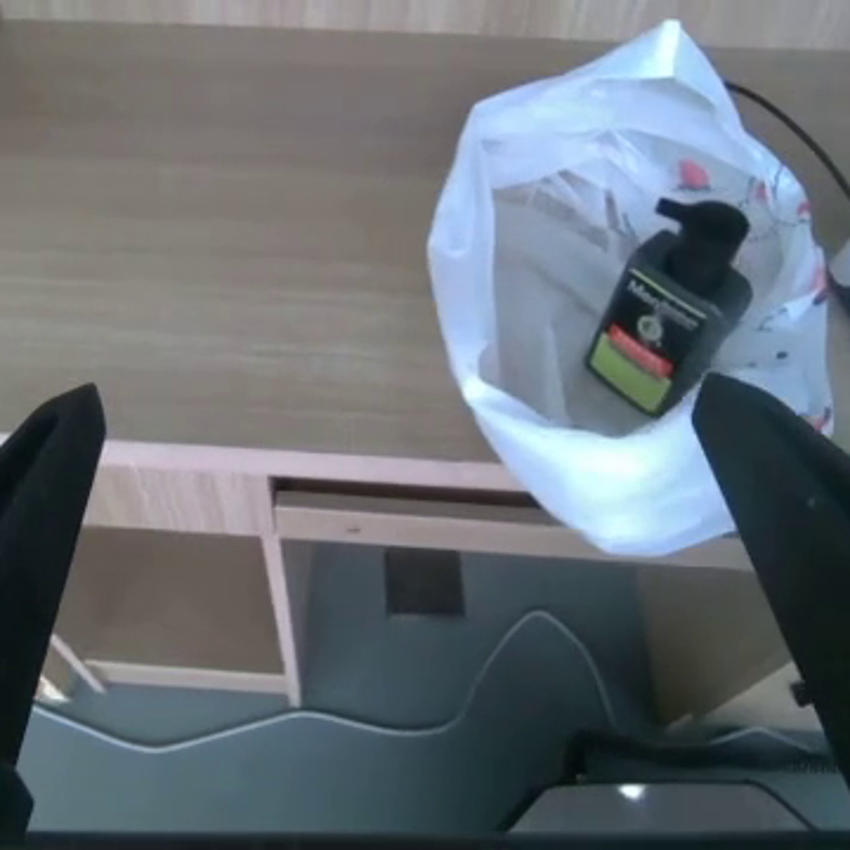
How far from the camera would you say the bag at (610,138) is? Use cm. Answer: 55.5
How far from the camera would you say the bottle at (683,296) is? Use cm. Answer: 41.5
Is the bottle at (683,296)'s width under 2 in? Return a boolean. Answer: false
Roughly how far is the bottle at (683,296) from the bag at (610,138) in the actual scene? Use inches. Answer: 7.8
